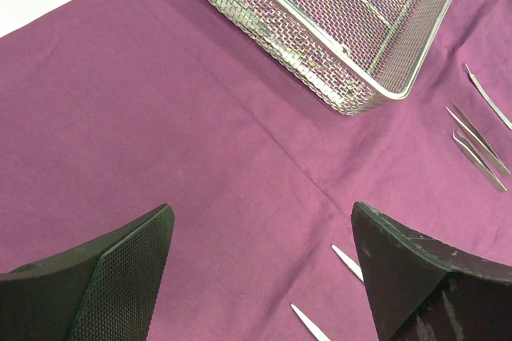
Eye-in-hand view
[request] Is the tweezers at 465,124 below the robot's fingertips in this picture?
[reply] No.
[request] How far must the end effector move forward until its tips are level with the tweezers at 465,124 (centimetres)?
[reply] 23.5 cm.
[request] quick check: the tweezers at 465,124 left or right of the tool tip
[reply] Right.
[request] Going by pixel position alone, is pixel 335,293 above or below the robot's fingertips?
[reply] Below.
